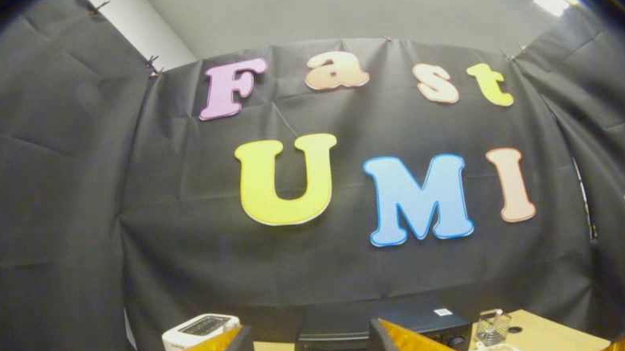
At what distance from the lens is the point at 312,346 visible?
36.8 cm

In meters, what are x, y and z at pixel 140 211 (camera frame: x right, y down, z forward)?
(-0.659, 0.131, 0.812)

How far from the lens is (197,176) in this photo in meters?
0.86

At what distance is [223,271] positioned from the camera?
74.8 centimetres

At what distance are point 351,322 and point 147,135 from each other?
110.4cm

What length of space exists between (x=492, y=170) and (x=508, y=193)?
118 mm

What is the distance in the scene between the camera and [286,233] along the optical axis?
2.559 feet

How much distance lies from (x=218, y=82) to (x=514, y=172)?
4.351 ft

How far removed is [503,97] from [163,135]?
5.122 feet

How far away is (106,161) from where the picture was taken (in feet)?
2.44

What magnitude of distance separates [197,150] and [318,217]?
0.54 meters

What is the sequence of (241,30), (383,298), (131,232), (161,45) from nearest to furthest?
(383,298)
(131,232)
(161,45)
(241,30)

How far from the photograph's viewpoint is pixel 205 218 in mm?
806

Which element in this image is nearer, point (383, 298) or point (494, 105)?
point (383, 298)

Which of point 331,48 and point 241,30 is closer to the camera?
point 331,48

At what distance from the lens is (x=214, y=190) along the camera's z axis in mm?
840

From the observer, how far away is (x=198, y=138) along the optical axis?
3.036 feet

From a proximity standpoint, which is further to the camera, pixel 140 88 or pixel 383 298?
pixel 140 88

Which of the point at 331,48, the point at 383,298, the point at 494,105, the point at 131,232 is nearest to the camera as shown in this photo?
the point at 383,298

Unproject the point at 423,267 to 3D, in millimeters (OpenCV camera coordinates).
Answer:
(359, 316, 705)

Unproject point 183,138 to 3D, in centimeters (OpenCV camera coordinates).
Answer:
(-51.2, -18.8, 93.0)

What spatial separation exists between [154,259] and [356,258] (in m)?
0.72

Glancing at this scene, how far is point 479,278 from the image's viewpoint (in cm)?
66.5
